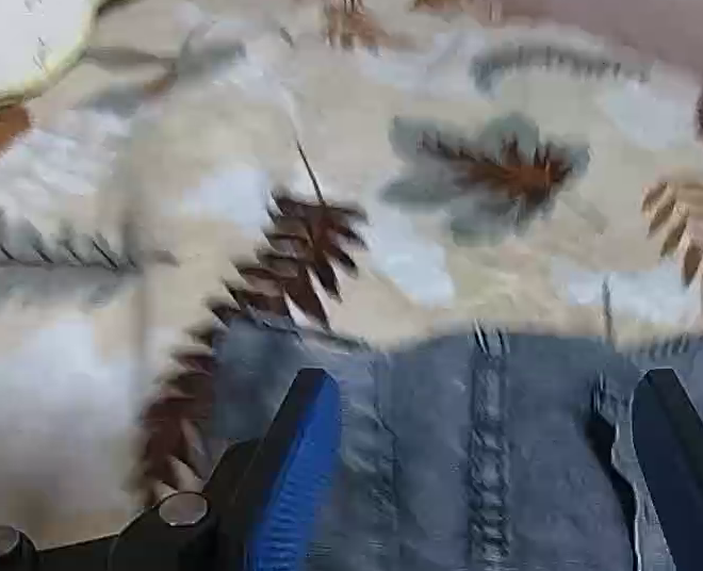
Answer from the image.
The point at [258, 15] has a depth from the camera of 478 mm.
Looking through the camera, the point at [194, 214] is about 290 mm away.
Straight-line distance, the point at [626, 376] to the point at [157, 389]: 195 mm.
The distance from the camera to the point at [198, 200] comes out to 294 mm.
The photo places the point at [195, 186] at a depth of 296 mm.
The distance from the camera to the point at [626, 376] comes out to 263 mm.
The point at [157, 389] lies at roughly 246 mm from the camera.
